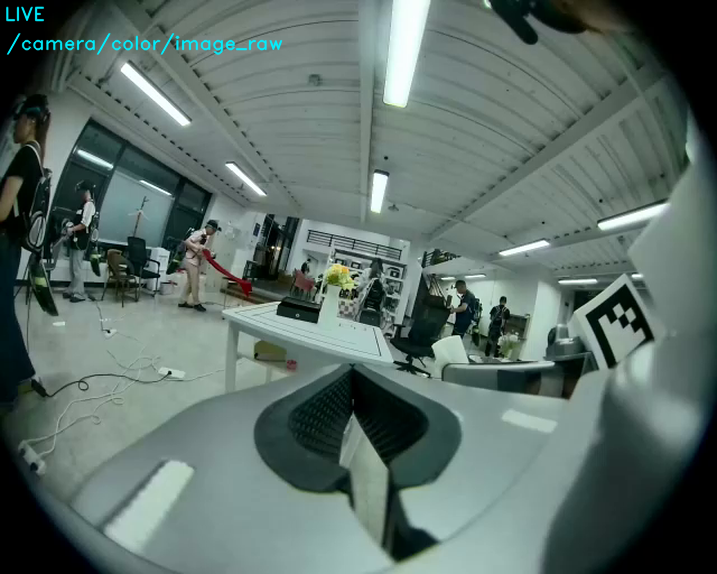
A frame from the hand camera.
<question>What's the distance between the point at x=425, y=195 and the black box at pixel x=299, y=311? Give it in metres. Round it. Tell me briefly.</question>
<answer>About 3.0m.</answer>
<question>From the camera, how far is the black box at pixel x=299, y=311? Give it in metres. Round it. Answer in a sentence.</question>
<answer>That's 0.9m.</answer>
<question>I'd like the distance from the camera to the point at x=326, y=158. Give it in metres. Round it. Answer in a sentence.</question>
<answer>I'd say 2.3m.</answer>
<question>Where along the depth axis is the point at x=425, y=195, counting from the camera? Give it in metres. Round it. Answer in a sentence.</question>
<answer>It's roughly 2.7m from the lens.</answer>
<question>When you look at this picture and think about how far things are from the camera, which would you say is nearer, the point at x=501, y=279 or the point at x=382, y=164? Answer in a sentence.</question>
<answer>The point at x=382, y=164 is nearer the lens.</answer>
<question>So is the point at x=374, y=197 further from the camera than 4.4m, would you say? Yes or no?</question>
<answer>No</answer>
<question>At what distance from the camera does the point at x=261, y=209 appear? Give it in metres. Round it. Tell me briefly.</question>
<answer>Approximately 4.5m.</answer>
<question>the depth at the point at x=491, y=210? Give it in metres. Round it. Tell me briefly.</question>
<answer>2.4m, roughly.</answer>
